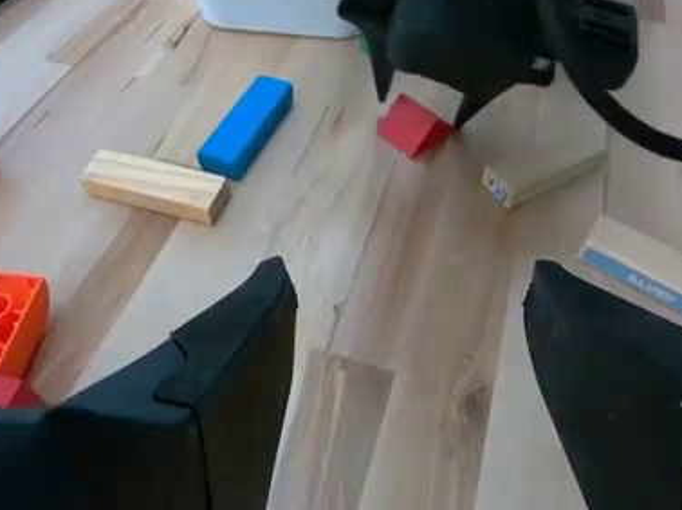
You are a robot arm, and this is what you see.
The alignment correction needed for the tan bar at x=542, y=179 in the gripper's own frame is 9.3cm right and 4.9cm down.
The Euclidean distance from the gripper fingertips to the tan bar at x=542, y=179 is 23.6cm.
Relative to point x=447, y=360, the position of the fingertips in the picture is higher.
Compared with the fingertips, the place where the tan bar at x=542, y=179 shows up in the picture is higher.
